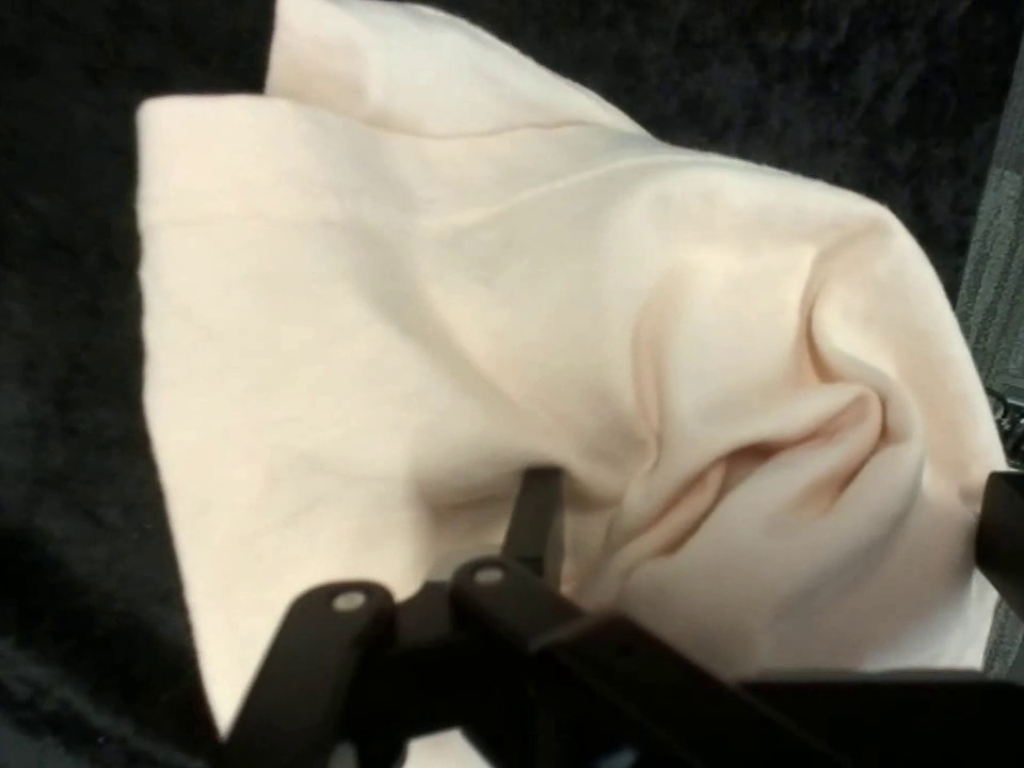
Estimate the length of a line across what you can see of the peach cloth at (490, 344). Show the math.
True size ≈ 16.0 cm
Opposite edges: (145, 372), (950, 307)
Size in pixels = √((950 − 145)² + (372 − 307)²) = 808 px
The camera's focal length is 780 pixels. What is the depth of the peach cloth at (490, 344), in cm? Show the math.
Depth = focal length × true size ÷ size in pixels = 780 × 16.0 ÷ 808 = 15.4 cm
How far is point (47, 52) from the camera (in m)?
0.170
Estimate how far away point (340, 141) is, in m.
0.151
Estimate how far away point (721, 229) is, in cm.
16.1
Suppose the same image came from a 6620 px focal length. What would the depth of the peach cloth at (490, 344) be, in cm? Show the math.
Depth = focal length × true size ÷ size in pixels = 6620 × 16.0 ÷ 808 = 131.1 cm
